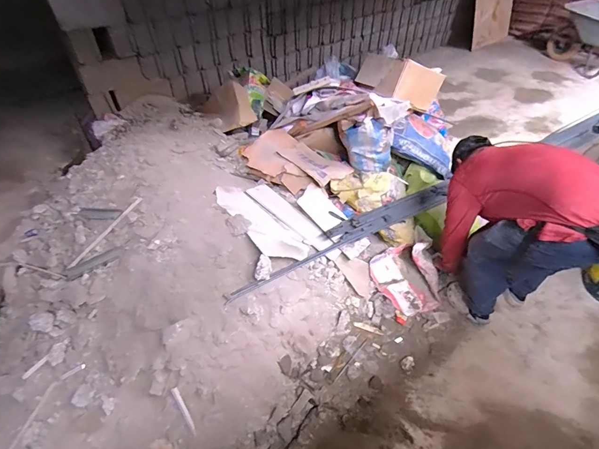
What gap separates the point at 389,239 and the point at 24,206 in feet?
7.599

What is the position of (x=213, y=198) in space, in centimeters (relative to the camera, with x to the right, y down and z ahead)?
(-39.4, -11.9, 155.1)

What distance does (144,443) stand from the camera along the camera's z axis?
1253 mm

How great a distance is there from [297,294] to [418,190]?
3.328 ft

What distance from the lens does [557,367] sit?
1522mm

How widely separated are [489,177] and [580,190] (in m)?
0.309

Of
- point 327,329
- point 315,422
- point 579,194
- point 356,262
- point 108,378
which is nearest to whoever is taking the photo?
point 579,194

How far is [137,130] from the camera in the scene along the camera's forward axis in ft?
6.945

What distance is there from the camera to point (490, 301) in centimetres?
154.0

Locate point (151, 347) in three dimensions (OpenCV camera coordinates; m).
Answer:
(-0.544, 0.449, 1.250)

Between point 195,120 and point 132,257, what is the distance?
1314 millimetres

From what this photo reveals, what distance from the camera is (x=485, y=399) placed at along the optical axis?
57.35 inches

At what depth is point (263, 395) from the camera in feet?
4.580

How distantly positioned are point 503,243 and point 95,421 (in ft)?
5.431

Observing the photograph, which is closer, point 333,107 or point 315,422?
point 315,422

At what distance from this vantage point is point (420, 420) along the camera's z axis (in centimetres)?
140.8

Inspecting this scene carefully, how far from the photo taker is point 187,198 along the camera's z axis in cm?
149.5

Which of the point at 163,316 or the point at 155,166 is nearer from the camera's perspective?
the point at 163,316

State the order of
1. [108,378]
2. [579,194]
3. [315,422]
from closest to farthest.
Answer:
[579,194] < [108,378] < [315,422]

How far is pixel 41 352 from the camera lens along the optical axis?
4.269ft

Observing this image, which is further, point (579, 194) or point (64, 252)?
point (64, 252)

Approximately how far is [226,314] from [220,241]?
291 mm

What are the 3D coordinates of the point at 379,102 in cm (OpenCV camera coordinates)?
(41.0, -62.4, 174.1)
